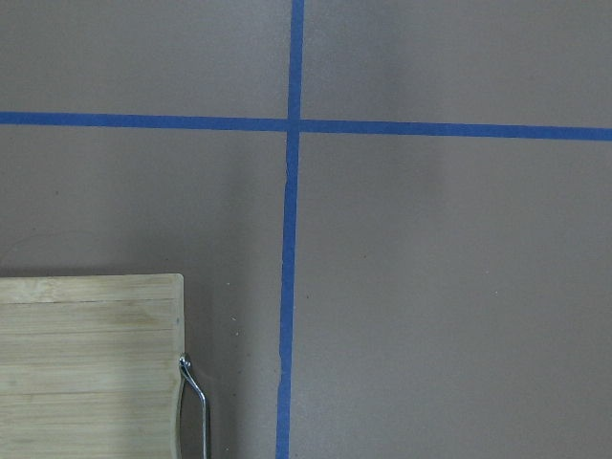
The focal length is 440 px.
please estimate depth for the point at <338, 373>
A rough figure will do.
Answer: 35 centimeters
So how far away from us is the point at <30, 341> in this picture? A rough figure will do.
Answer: 33 centimeters
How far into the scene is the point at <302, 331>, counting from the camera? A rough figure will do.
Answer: 36 centimeters
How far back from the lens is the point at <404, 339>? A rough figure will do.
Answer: 36 centimeters
